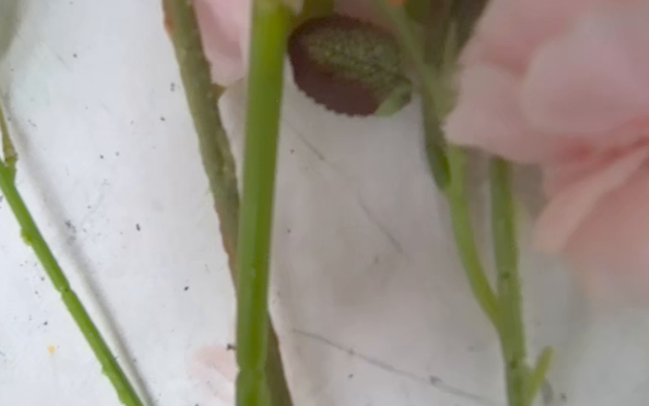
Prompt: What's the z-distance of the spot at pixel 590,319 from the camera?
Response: I'd say 10.5 cm.

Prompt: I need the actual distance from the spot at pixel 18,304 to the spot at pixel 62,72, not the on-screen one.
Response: roughly 8.6 cm

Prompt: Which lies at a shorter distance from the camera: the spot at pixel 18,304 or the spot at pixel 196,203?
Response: I'd say the spot at pixel 196,203.

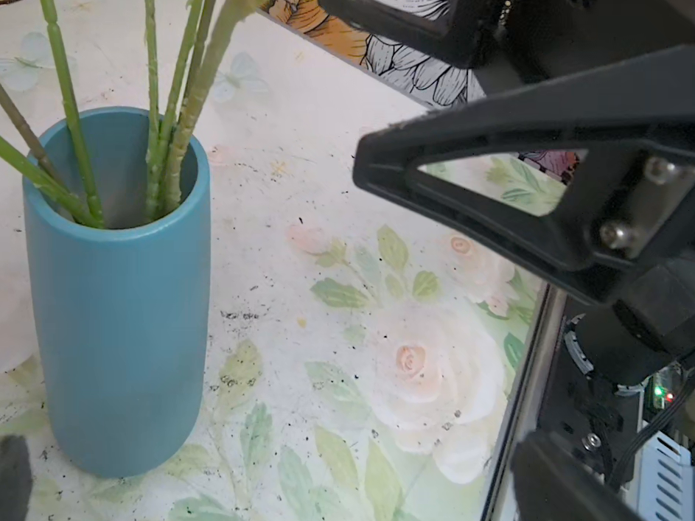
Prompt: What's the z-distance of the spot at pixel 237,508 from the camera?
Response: I'd say 33.4 cm.

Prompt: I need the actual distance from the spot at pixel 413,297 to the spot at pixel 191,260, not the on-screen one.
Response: roughly 30.6 cm

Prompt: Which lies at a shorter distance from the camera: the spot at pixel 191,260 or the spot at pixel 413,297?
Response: I'd say the spot at pixel 191,260.

